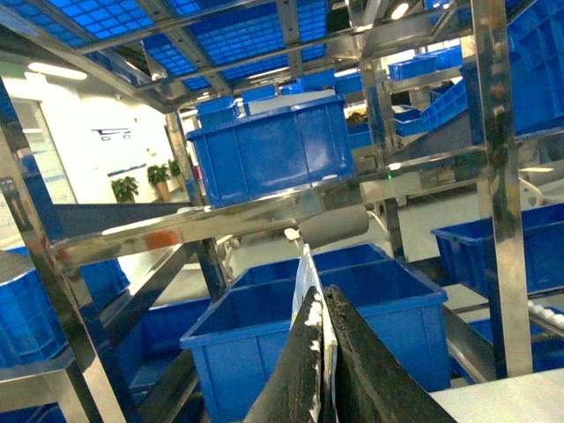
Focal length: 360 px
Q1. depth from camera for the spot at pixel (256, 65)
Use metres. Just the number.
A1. 0.984

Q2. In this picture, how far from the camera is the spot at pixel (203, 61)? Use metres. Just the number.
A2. 0.880

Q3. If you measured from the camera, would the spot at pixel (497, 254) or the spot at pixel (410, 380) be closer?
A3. spot at pixel (410, 380)

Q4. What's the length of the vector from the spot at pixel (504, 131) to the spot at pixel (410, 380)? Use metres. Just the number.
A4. 0.463

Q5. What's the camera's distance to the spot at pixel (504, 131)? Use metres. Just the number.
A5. 0.438

